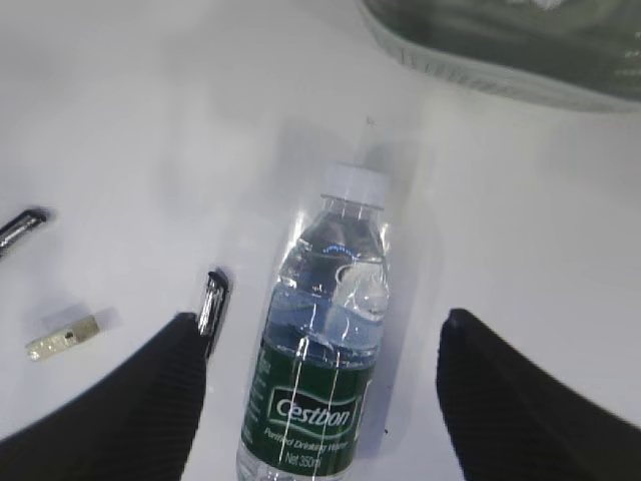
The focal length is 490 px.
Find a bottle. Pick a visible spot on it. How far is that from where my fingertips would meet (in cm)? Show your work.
Where the fingertips would meet: at (317, 324), depth ≈ 12.1 cm
Bottle: at (331, 295), depth ≈ 22.6 cm
Forward = object depth - fingertip depth = 22.6 - 12.1 = 10.5 cm
Right of the fingertips ≈ 0.5 cm
Down from the fingertips ≈ 0.8 cm
Total distance = √(forward² + right² + down²) = √(10.5² + 0.5² + 0.8²) = 10.5 cm
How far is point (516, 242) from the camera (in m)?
0.263
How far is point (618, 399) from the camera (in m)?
0.263
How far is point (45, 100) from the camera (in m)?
0.292
